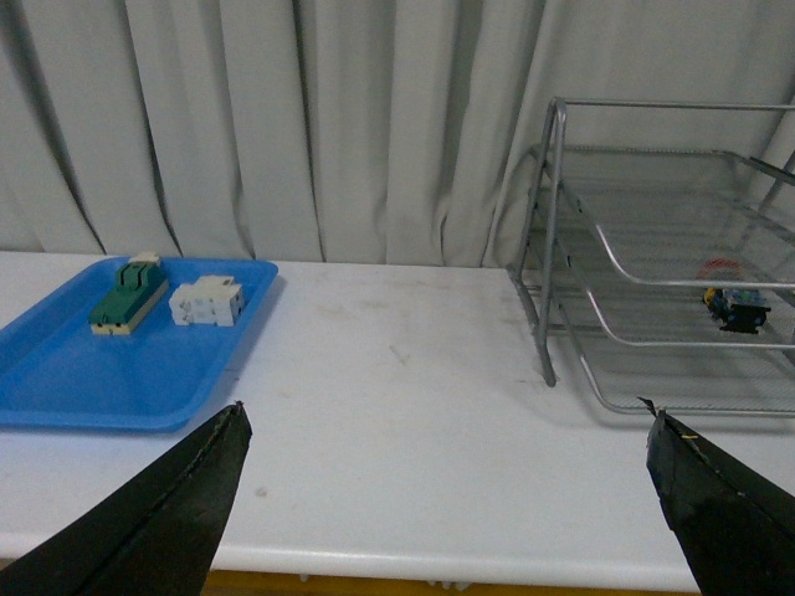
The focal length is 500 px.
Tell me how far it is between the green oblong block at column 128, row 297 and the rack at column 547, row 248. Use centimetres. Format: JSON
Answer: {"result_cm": 49.2}
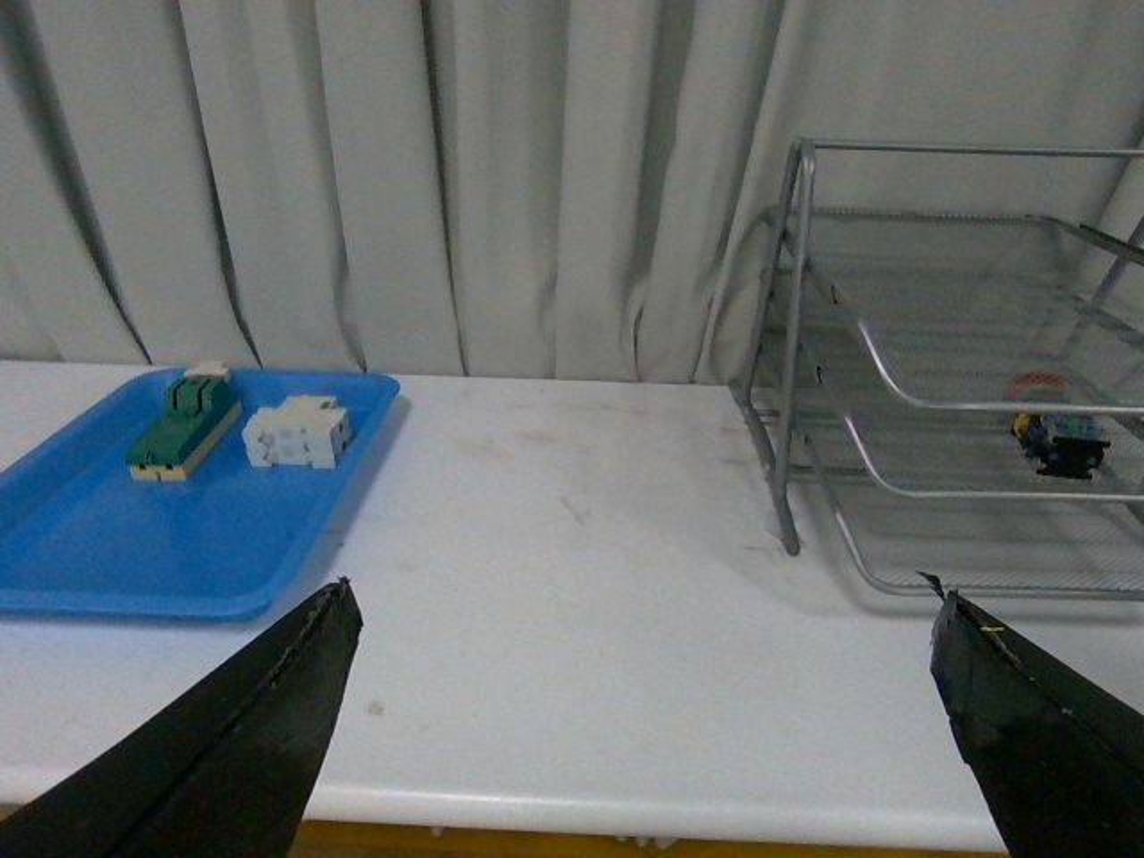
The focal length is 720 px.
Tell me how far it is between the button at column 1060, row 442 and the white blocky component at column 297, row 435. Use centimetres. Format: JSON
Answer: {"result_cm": 61.5}
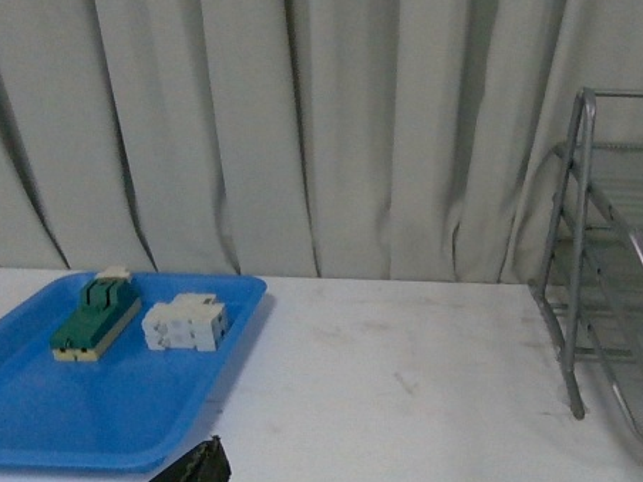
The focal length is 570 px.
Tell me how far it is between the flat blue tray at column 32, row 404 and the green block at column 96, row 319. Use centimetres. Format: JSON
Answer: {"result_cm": 10.8}
